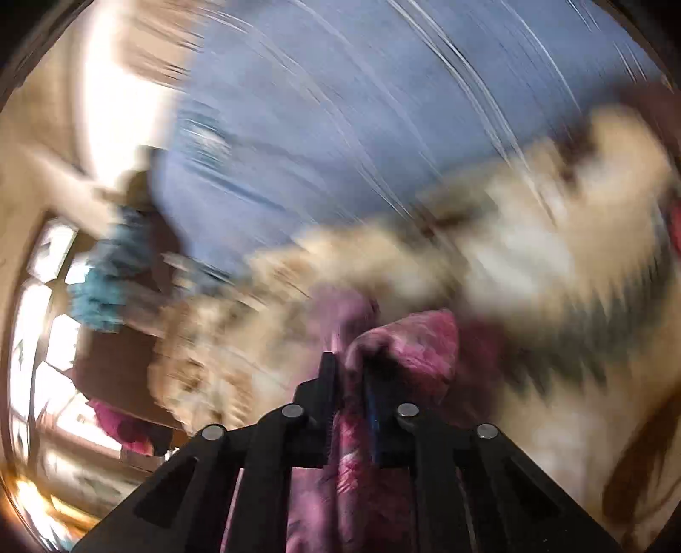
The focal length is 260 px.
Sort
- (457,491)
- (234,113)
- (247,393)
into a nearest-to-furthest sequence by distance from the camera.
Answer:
(457,491) < (234,113) < (247,393)

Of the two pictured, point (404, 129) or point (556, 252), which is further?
point (404, 129)

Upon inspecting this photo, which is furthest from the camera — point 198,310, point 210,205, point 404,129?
point 198,310

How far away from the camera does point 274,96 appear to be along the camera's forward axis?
10.13 inches

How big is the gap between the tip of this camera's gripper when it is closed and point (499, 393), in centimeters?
11.4

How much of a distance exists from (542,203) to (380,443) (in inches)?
8.39

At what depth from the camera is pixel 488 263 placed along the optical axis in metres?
0.202

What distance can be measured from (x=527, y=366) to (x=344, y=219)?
0.291 metres

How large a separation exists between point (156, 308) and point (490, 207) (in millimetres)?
991

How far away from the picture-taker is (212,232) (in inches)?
23.78

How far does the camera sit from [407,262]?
0.275m

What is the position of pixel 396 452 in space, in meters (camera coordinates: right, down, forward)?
(0.015, 0.048, 0.065)

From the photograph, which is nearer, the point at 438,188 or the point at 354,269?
the point at 438,188

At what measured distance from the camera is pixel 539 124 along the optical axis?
132 mm

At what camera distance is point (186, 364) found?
0.608m

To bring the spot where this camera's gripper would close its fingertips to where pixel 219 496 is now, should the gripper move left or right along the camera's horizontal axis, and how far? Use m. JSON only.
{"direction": "left", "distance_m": 0.035}

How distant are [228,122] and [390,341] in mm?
409

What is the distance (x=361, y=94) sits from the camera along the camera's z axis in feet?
0.693

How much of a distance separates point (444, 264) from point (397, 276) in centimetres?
5.7

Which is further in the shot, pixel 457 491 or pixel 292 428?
pixel 292 428

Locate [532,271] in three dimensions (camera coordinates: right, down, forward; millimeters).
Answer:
(147, -15, 166)

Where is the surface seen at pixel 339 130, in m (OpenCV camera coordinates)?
(-0.006, -0.182, 0.258)

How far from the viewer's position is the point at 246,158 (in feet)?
1.185

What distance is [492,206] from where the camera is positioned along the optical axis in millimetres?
203

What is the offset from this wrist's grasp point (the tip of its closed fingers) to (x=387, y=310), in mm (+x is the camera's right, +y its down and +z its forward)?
(43, -16, 140)

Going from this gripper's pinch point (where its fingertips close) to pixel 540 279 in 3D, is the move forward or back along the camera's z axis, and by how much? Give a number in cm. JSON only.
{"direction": "forward", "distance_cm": 2.9}

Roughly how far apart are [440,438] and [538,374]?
0.124 m
